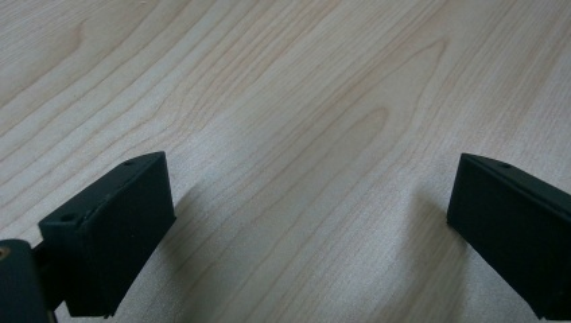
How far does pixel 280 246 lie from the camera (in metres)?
0.094

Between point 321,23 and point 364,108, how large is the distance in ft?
0.162

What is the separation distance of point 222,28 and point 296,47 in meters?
0.036

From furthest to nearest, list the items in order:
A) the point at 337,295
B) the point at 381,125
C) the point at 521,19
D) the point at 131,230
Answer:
the point at 521,19 → the point at 381,125 → the point at 337,295 → the point at 131,230

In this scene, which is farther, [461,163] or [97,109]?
[97,109]

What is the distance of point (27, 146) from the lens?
4.27 inches

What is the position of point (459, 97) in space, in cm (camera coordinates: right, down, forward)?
(7.1, -2.6, 11.8)

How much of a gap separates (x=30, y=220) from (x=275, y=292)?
8.5cm

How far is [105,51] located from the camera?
127 mm

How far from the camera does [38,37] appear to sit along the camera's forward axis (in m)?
0.130

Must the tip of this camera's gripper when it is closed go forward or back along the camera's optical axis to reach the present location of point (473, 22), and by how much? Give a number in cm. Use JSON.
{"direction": "forward", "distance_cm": 2.4}

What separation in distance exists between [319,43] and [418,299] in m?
0.106

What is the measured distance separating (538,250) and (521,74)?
9.5 centimetres

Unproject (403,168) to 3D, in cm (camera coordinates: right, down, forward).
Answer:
(4.2, 0.3, 10.5)

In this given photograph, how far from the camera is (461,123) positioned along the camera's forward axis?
0.113 m

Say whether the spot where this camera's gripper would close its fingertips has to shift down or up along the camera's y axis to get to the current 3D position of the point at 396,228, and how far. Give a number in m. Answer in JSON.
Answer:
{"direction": "down", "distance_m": 0.020}

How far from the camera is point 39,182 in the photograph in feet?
0.336

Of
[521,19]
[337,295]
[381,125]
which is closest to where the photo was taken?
[337,295]

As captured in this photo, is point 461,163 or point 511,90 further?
point 511,90

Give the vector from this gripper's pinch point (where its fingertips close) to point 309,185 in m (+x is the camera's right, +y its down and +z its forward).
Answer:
(-0.002, 0.006, -0.009)

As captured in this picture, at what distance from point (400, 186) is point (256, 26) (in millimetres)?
94

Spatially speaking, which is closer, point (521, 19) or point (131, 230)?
point (131, 230)

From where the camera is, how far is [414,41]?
5.14 inches

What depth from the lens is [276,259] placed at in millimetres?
92

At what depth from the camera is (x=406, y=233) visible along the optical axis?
0.095 m

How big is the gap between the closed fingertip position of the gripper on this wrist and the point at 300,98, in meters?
0.028

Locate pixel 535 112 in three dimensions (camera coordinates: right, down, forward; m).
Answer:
(0.099, -0.020, 0.115)
